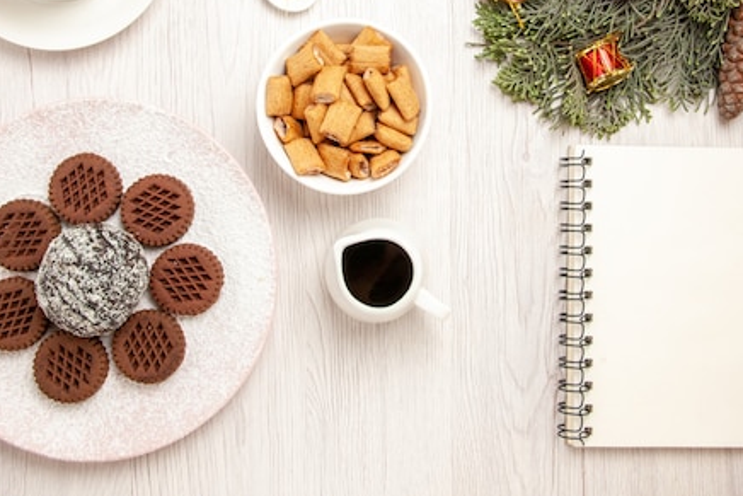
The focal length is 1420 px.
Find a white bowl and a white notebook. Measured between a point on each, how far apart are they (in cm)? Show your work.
White bowl: at (341, 36), depth ≈ 93.5 cm
White notebook: at (670, 299), depth ≈ 98.0 cm
Gap across the image ≈ 28.8 cm
Depth gap = 98.0 - 93.5 = 4.5 cm
Straight-line distance = √(gap across the image² + depth gap²) = √(28.8² + 4.5²) = 29.1 cm
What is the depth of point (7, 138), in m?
0.924
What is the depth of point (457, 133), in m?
0.984
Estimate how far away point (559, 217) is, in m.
0.989
